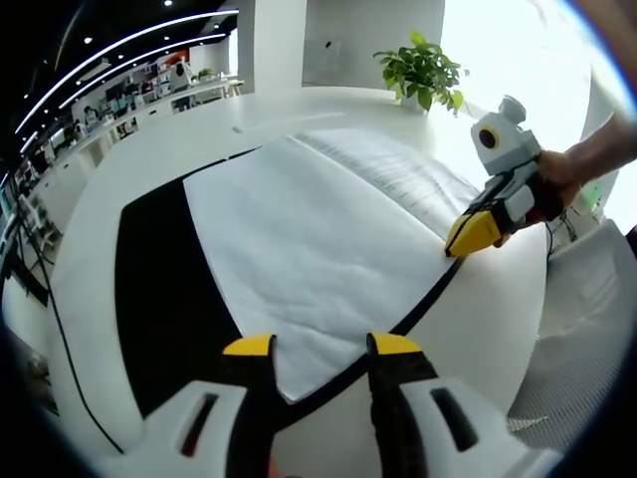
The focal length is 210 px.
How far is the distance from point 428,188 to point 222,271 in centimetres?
24.7

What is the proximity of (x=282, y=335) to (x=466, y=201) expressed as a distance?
0.266m

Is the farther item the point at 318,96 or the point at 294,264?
the point at 318,96

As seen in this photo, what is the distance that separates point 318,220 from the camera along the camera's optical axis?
0.191m

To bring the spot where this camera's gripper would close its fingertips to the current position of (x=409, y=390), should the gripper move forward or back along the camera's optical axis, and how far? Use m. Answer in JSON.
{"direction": "back", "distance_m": 0.061}

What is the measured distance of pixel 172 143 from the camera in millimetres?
357

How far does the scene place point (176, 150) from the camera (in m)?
0.323

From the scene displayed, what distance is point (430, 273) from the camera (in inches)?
6.14

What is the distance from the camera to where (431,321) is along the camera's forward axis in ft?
0.434

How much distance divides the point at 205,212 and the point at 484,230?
263mm

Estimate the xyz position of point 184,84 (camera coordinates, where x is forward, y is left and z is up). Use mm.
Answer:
(2536, 2613, 2972)

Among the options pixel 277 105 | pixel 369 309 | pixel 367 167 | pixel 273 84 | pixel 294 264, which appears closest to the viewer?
pixel 369 309

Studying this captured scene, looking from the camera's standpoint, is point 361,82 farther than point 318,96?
Yes

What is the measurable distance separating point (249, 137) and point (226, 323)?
0.335m

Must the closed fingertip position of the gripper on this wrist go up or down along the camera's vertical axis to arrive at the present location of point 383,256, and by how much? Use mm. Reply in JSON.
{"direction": "up", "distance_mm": 44}

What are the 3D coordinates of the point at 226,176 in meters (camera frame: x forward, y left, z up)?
(0.243, 0.121, 0.080)

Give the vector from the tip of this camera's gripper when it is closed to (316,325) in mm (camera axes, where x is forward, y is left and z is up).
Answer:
(12, 7, 3)

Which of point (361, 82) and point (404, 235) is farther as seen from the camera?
point (361, 82)

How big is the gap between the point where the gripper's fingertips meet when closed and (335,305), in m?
0.027

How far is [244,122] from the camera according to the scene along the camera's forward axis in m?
0.416

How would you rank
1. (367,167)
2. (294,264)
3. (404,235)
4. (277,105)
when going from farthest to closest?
1. (277,105)
2. (367,167)
3. (404,235)
4. (294,264)

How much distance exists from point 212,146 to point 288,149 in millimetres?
161

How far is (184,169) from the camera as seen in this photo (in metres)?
0.265

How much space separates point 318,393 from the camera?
0.098m

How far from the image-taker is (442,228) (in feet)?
0.624

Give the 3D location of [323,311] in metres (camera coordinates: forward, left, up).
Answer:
(0.135, -0.002, -0.048)
